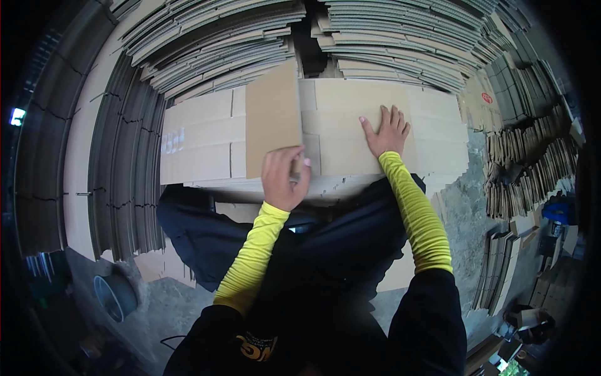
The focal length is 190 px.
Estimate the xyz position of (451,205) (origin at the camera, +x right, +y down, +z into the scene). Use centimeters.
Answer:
(113.8, 9.8, 107.6)

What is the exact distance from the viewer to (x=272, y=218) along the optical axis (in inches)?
15.11

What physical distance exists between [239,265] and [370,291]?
340mm

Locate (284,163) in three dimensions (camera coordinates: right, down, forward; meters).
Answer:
(-0.021, -0.050, 0.336)

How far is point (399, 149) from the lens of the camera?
44.2 centimetres

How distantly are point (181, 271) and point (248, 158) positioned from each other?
940 millimetres

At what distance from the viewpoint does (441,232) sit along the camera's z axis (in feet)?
0.898

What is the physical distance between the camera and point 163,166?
1.686 feet

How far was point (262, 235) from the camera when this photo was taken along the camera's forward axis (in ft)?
1.249

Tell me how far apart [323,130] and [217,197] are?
520 mm

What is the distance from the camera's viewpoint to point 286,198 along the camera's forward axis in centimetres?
36.6

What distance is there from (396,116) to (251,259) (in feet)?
1.649

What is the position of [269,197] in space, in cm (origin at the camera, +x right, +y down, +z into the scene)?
(-5.4, 1.1, 38.1)

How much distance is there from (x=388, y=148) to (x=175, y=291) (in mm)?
1520

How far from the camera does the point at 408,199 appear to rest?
0.351 metres

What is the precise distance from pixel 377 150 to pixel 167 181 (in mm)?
615

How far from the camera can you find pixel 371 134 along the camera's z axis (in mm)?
451

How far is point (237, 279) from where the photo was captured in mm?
357

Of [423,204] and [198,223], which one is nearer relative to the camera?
[423,204]
